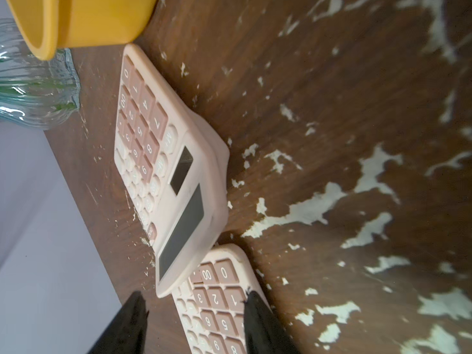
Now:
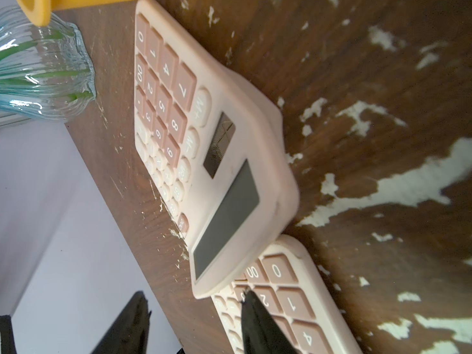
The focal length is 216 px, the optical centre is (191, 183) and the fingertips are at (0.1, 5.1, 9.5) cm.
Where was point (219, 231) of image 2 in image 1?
[178, 239]
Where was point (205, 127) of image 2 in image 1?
[173, 155]
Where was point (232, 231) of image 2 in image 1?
[188, 236]
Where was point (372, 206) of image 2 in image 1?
[287, 224]
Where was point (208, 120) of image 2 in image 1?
[175, 149]
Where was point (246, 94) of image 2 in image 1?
[202, 135]
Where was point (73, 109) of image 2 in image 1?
[55, 119]
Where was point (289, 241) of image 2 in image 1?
[234, 249]
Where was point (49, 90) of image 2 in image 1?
[34, 100]
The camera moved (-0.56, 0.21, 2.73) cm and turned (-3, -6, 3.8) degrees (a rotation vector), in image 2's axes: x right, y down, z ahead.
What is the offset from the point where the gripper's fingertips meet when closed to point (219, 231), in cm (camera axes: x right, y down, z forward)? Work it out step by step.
Same point in image 1: (178, 239)
Lens distortion: small
With the camera's turn undone = (178, 239) rotated by (3, 6, -3.8) degrees = (204, 227)
Shift in x = 204 − 219 = -15 px
Pixels from centre = 204 − 191 = 13 px
Depth = (focal length × move right − pixels from centre × move ahead) / shift = (216 × (-0.56) − 13 × 2.73) / (-15) = (-120.96 − 35.49) / (-15) = -156.45 / (-15) = 10.4 cm
Right of the camera = (x − centre x) × depth / focal length = (219 − 191) × 10.4 / 216 = 1.3 cm
Down from the camera = (y − centre y) × depth / focal length = (231 − 183) × 10.4 / 216 = 2.3 cm
From the fingertips = (right, down, depth) − fingertips = (1.3, 2.3, 10.4) − (0.1, 5.1, 9.5) = (1.2, -2.8, 0.9) cm
Between the fingers? no
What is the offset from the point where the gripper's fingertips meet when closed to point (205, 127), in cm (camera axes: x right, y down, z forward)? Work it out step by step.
Same point in image 1: (173, 155)
Lens distortion: small, but non-square pixels can throw off triangulation
Depth ≈ 10.3 cm
Right of the camera ≈ 0.7 cm
Down from the camera ≈ -2.5 cm
From the fingertips = (right, down, depth) − fingertips = (0.7, -2.5, 10.3) − (0.1, 5.1, 9.5) = (0.6, -7.6, 0.8) cm
Between the fingers? no
